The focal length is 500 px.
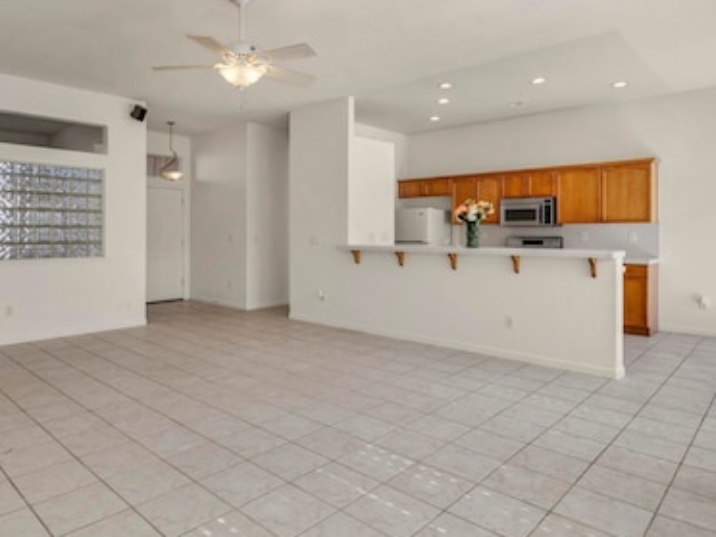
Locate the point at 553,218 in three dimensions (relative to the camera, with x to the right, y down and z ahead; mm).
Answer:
(2520, -711, 7110)

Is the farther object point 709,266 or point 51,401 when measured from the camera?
point 709,266

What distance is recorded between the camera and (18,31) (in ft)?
12.0

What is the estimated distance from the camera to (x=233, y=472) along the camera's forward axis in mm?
2542

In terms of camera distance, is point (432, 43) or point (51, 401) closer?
point (51, 401)

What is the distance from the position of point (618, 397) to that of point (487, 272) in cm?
160

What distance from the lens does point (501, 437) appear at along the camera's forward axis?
3.18m

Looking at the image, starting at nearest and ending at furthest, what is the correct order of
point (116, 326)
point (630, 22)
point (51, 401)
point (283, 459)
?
point (283, 459) → point (51, 401) → point (630, 22) → point (116, 326)

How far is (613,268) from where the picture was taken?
4.50 m

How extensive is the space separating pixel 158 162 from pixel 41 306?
353 centimetres

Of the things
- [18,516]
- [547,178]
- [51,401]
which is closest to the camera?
[18,516]

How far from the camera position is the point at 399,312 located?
19.3 ft

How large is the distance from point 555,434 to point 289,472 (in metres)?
1.67

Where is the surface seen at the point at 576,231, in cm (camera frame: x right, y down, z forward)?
(284, -54, 722)

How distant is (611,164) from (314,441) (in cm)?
552

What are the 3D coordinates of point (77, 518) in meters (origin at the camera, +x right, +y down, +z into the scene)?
(-1.19, 1.05, 2.05)

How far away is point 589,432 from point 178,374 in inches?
118

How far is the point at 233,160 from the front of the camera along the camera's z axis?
7.59 m

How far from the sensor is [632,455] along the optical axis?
3.06 metres

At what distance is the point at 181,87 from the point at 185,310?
133 inches

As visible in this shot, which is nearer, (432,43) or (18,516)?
(18,516)

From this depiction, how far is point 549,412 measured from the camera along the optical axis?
12.0 ft

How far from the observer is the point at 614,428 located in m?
3.44
